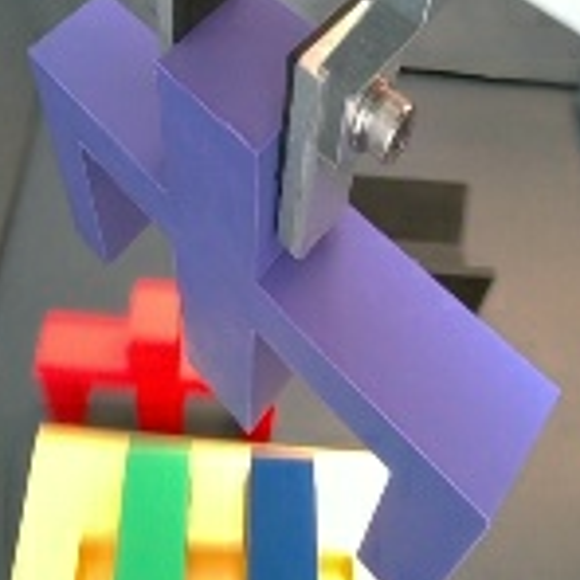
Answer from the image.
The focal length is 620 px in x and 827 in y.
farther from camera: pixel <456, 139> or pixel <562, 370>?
Pixel <456, 139>
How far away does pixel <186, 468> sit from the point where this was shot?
34.2cm
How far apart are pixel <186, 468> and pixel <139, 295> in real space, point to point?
8.4cm
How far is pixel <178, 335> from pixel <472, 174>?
34.2cm
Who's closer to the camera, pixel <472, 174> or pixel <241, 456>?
Pixel <241, 456>
